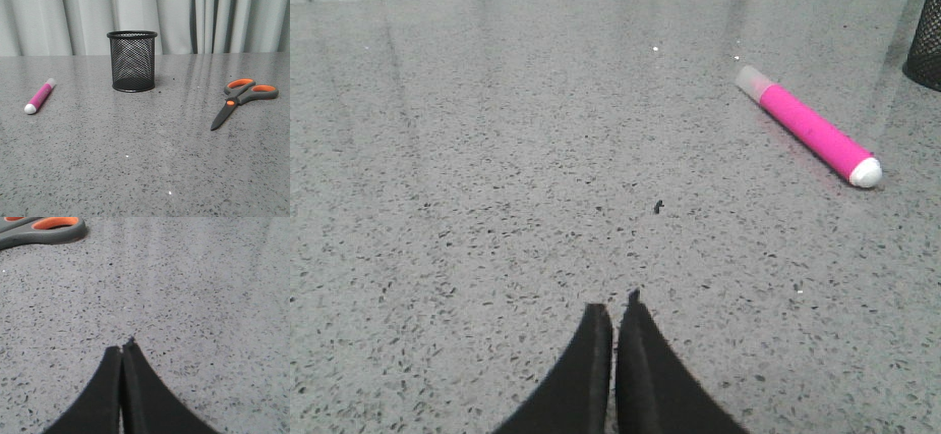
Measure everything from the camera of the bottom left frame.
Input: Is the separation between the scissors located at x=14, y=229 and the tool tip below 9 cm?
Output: No.
